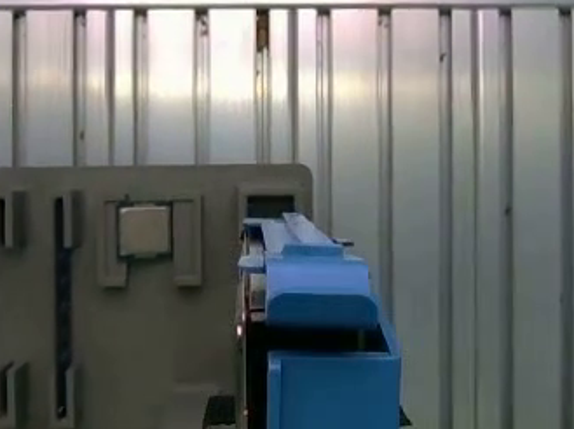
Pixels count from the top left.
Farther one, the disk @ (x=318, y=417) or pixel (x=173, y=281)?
pixel (x=173, y=281)
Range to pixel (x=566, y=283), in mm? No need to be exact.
468mm
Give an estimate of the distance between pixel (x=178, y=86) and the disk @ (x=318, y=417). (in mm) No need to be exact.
363mm
